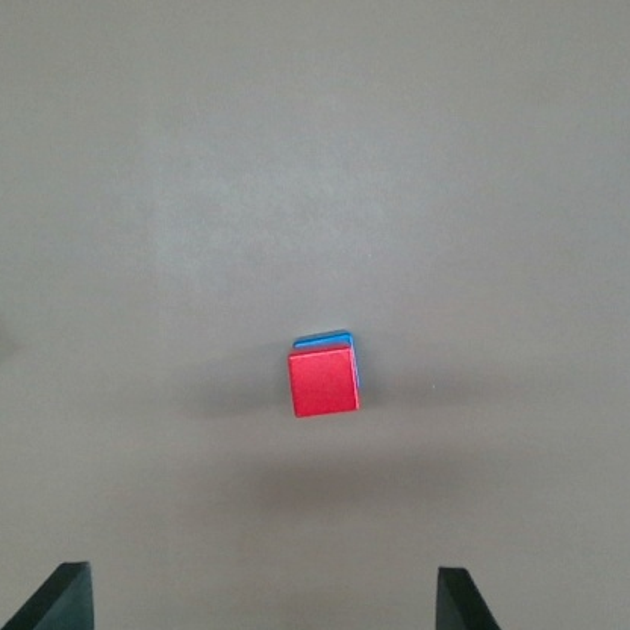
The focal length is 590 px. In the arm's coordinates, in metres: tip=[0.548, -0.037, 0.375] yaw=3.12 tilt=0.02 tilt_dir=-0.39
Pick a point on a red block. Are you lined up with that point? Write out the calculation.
Red block: pixel (323, 380)
Going straight down, the gripper lands at: (296, 403)
Error right in the picture ≈ 0.021 m
Error up in the picture ≈ 0.017 m
Picture right, in the arm's axes = (cos(yaw), sin(yaw)) = (cos(3.12), sin(3.12)) = (-1.000, 0.022)
Picture up, in the arm's axes = (-sin(yaw), cos(yaw)) = (-0.022, -1.000)
Move = error right · picture right + error up · picture up = 0.021 · (-1.000, 0.022) + 0.017 · (-0.022, -1.000) = (-0.021, -0.017) m
New position = tip + move = (0.548, -0.037) + (-0.021, -0.017) = (0.527, -0.054) m
Length of the move = √((-0.021)² + (-0.017)²) = 0.027 m
Lined up (within 0.02 m)? 0.027 ≥ 0.02, so no
